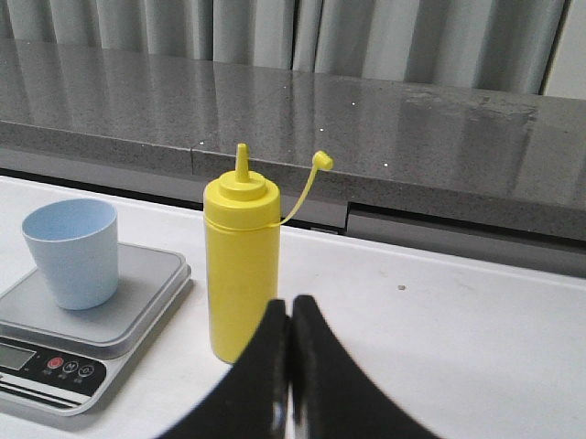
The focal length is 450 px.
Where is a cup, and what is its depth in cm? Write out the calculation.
Pixel: (59, 228)
Edges: (68, 200), (72, 309)
Size in the image = sqrt((72 - 68)^2 + (309 - 200)^2) = 109 px
Physical size ≈ 10.1 cm
Distance = focal length * physical size / size in the image = 450 * 10.1 / 109 = 41.7 cm
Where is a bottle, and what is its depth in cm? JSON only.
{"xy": [241, 200], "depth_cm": 34.3}
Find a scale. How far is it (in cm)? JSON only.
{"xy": [61, 356], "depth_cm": 38.4}
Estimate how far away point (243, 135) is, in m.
0.693
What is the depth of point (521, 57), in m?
1.035
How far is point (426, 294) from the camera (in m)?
0.518
